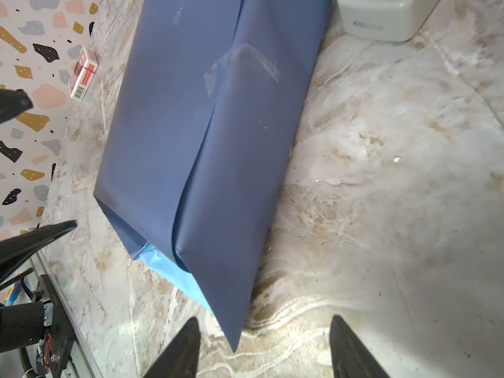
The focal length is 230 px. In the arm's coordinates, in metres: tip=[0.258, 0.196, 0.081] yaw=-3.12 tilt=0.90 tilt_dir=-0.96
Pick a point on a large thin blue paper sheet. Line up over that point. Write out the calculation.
Large thin blue paper sheet: at (221, 64)
Where the gripper would land: (319, 302)
Offset right in the picture ≈ -0.015 m
Offset up in the picture ≈ 0.119 m
Picture right, in the arm's axes = (cos(yaw), sin(yaw)) = (cos(-3.12), sin(-3.12)) = (-1.000, -0.022)
Picture up, in the arm's axes = (-sin(yaw), cos(yaw)) = (0.022, -1.000)
Move = offset right · picture right + offset up · picture up = -0.015 · (-1.000, -0.022) + 0.119 · (0.022, -1.000) = (0.018, -0.119) m
New position = tip + move = (0.258, 0.196) + (0.018, -0.119) = (0.276, 0.077) m
Distance to move = √(0.018² + (-0.119)²) = 0.120 m
Already lined up (within 0.02 m)? 0.120 ≥ 0.02, so no
